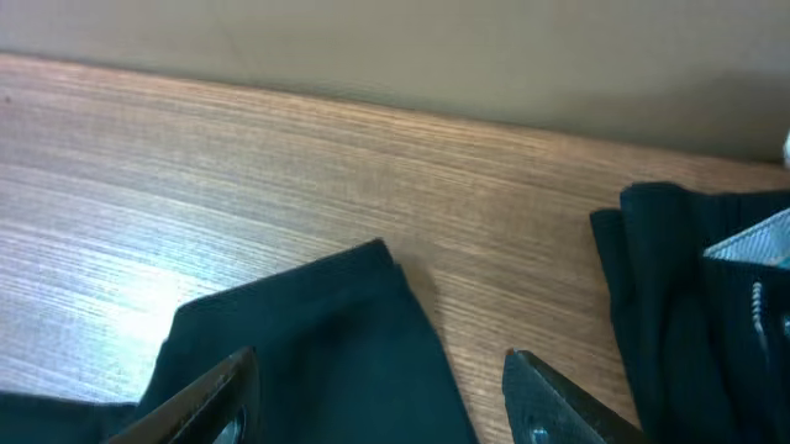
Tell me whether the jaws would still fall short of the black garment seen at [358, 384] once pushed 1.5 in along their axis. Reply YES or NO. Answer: YES.
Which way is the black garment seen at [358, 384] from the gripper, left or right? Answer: left
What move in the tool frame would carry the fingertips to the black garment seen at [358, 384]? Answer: 0.6 in to the left, 3.2 in down, 2.8 in forward.
